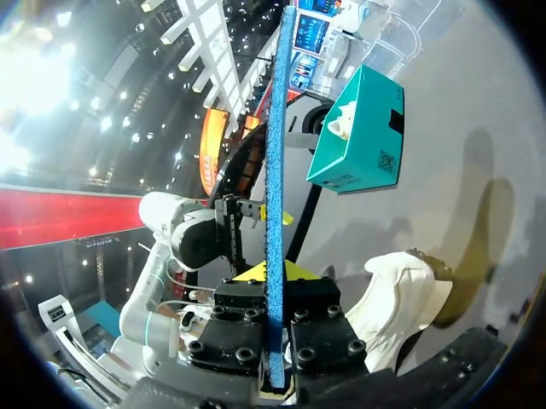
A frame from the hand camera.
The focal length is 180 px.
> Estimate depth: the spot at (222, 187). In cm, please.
266.4 cm
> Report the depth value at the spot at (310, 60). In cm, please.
585.3 cm
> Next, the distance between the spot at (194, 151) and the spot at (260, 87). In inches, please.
156.0 in
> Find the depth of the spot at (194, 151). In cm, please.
656.5 cm
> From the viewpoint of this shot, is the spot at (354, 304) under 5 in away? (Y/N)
N
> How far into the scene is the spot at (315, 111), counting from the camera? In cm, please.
263.0 cm
